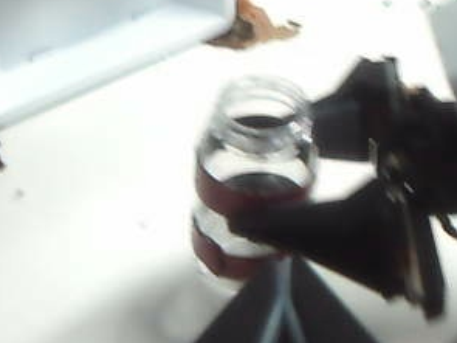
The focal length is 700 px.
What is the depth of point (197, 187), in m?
0.355
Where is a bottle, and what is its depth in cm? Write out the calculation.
Location: (256, 151)
Endpoints: (196, 177), (312, 183)
Apparent size = sqrt((312 - 196)^2 + (183 - 177)^2) = 116 px
Actual size ≈ 5.7 cm
Distance = focal length * actual size / apparent size = 700 * 5.7 / 116 = 34.4 cm
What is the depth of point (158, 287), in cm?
47.4
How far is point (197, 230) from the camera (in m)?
0.376
